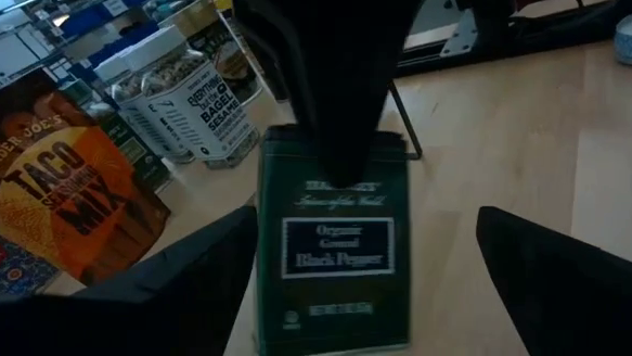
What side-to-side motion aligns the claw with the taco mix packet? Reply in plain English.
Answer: Close to 171mm to the left.
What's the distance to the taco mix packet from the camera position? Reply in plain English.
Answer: Approximately 211mm.
